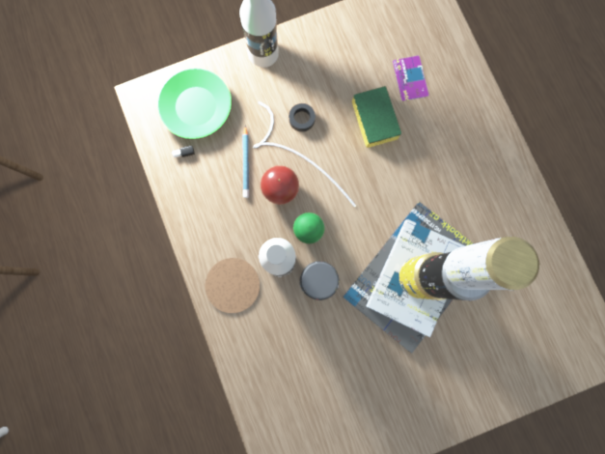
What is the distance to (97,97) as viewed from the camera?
185.8 centimetres

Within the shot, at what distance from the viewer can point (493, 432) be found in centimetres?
171.4

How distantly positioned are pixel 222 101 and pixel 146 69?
46.75 inches

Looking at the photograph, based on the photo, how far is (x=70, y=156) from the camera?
1.824 m

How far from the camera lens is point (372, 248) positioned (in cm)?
86.0

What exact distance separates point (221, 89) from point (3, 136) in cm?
143.2

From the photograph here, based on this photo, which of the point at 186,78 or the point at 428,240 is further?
the point at 186,78

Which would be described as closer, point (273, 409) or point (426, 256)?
point (426, 256)

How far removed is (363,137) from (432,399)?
495 millimetres

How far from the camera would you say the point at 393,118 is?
0.861m

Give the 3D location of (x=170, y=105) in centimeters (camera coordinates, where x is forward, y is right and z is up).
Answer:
(88.1, -25.7, 23.5)

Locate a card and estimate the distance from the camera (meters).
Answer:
(410, 78), 0.904 meters

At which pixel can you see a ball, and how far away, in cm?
(309, 228), 80.6 cm

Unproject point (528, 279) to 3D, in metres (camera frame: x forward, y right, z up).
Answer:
(0.456, 0.221, -0.051)

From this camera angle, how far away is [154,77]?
2.945 feet

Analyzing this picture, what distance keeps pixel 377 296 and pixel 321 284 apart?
0.488ft

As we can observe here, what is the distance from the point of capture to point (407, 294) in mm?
816

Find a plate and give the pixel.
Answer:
(193, 102)

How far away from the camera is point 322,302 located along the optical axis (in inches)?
33.29

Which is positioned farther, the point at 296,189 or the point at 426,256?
the point at 296,189

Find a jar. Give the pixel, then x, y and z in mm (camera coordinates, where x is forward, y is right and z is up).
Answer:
(319,280), at (713, 27, -83)
